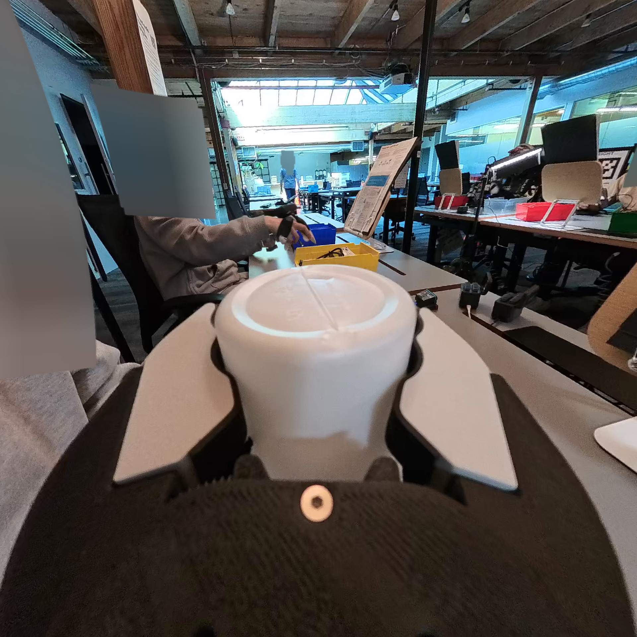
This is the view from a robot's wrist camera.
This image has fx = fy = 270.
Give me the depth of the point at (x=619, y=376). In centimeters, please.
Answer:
About 48.6 centimeters
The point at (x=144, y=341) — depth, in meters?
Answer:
About 1.147 meters
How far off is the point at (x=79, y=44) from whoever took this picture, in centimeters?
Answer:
About 405.2 centimeters
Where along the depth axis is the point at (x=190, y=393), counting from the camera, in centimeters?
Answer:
About 7.7 centimeters
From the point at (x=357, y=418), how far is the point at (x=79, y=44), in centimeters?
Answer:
About 682.0 centimeters
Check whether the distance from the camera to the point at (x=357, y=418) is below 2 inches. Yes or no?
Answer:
No
